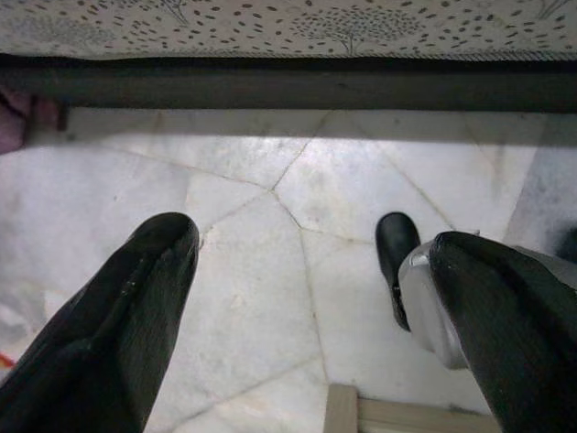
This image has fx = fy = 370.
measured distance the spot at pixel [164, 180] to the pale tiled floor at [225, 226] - 5.8 inches
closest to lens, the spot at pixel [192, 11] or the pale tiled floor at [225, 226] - The spot at pixel [192, 11]
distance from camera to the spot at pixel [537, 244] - 22.5 inches
